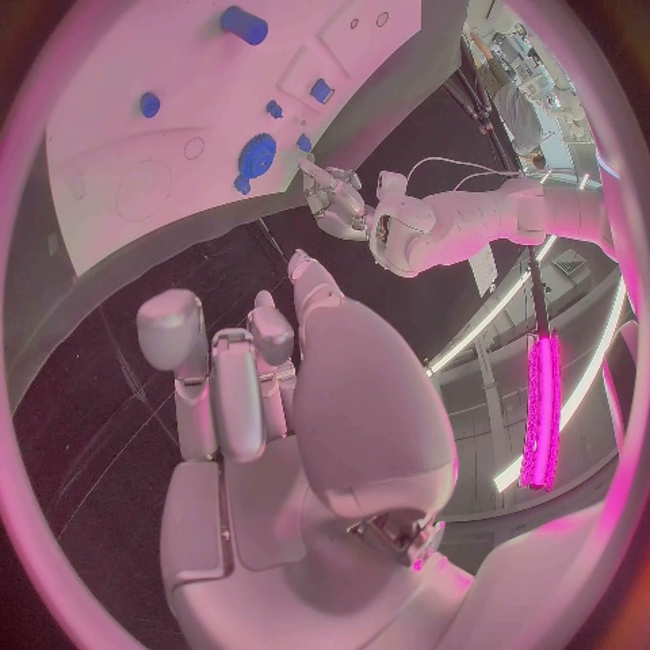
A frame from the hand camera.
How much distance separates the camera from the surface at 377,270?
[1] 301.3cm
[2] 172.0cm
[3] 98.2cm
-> 3
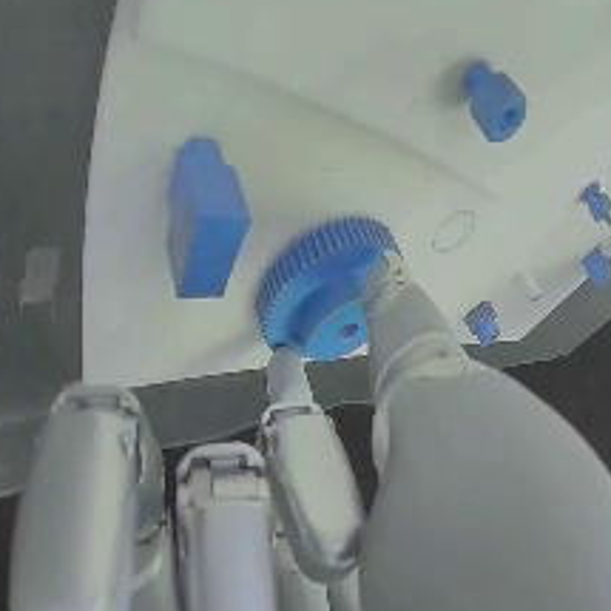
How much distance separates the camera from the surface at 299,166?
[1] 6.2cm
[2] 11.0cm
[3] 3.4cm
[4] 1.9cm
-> 2
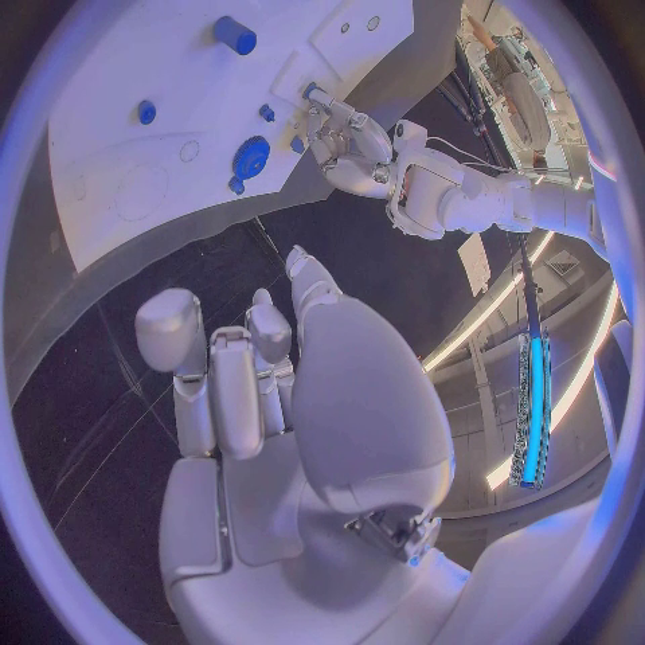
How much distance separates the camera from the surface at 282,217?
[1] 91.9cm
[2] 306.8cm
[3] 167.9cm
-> 1
